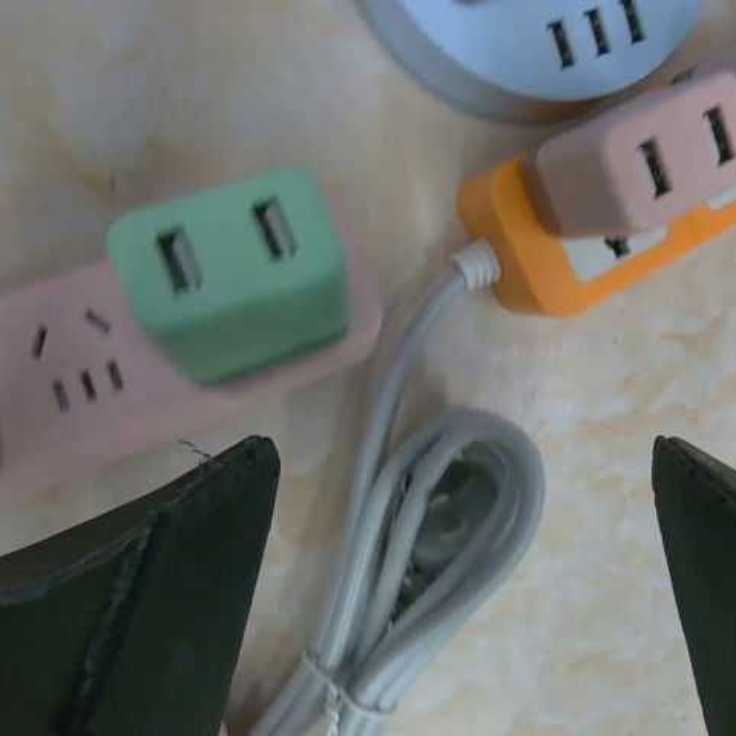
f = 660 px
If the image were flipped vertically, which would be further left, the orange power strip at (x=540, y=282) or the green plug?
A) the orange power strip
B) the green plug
B
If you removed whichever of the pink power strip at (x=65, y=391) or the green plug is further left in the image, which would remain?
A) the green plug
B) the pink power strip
A
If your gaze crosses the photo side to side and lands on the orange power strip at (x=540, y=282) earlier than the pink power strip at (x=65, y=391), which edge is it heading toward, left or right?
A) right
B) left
B
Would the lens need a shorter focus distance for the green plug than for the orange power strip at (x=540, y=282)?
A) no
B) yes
B
